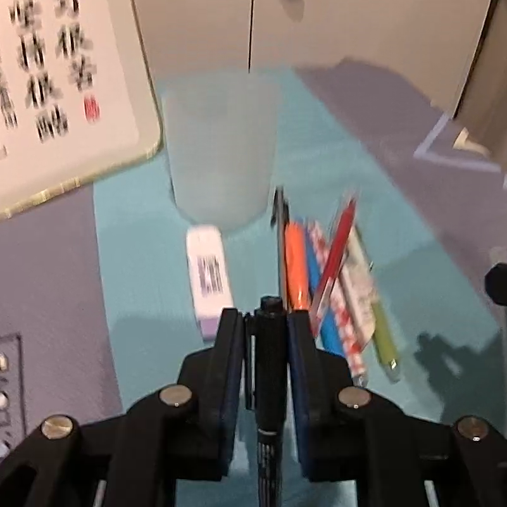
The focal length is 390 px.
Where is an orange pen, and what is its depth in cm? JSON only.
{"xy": [297, 283], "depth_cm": 24.5}
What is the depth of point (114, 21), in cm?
27.9
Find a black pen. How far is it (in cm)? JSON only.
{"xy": [269, 320], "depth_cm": 11.1}
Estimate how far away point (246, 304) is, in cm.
24.4
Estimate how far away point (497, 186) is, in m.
0.352
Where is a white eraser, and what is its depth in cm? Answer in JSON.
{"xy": [206, 254], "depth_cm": 24.7}
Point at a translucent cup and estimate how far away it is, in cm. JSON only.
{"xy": [220, 120], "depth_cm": 21.3}
